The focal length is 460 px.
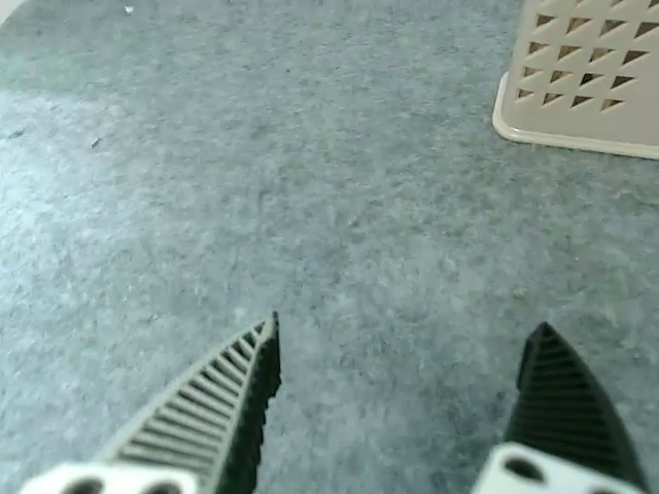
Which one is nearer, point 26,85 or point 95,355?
point 95,355

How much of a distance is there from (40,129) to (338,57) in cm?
22.8

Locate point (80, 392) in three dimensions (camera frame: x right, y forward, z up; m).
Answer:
(-0.125, 0.235, -0.072)

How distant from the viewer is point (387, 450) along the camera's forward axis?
8.06 inches

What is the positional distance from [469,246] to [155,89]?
262 mm

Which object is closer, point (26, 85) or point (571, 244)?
point (571, 244)

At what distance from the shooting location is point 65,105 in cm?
35.7

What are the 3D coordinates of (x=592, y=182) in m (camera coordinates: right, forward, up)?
(0.151, 0.266, 0.038)

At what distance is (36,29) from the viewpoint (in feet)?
1.384

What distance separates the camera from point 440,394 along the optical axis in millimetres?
214

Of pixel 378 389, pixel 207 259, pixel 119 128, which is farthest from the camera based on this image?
pixel 119 128

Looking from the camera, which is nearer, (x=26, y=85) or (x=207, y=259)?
(x=207, y=259)

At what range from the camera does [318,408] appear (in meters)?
0.217

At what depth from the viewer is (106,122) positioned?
341mm

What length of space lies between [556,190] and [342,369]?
0.159 meters

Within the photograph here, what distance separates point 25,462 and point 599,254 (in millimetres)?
302

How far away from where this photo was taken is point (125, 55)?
38.5 centimetres

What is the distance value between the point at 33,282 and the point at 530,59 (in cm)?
30.6

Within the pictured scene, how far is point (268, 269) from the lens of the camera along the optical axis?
260mm

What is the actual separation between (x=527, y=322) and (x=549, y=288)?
0.075 feet

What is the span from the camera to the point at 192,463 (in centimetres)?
7.9

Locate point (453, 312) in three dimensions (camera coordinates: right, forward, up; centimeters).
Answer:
(6.3, 23.4, -3.2)

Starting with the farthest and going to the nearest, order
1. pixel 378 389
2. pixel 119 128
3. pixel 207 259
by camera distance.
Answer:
pixel 119 128
pixel 207 259
pixel 378 389
